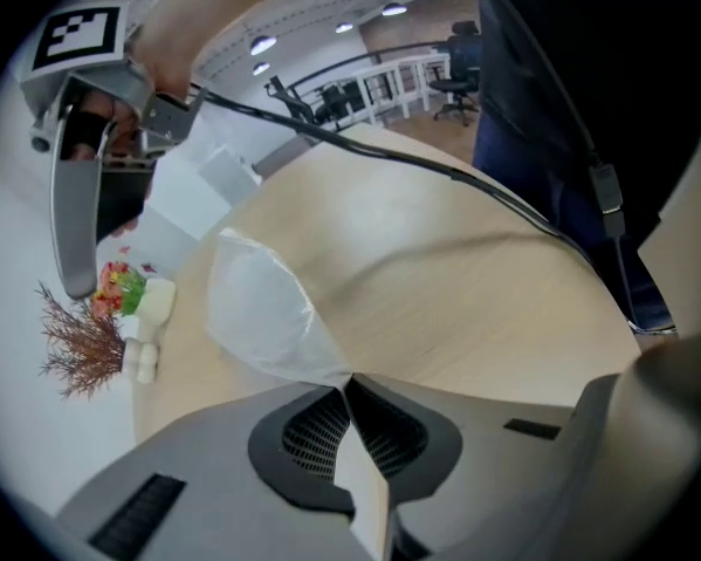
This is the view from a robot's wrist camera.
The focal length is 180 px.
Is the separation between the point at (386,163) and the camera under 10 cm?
No.

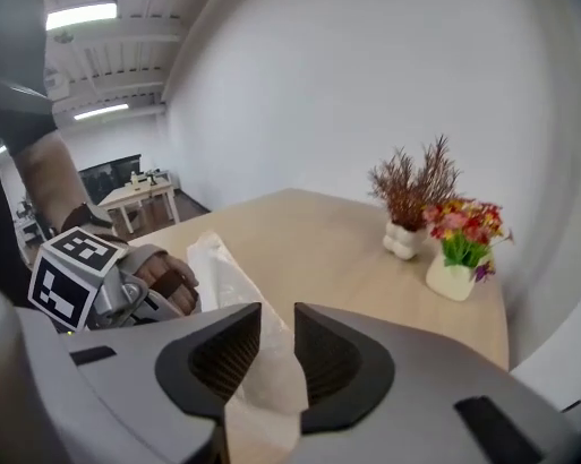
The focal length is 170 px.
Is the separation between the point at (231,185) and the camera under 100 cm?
No.

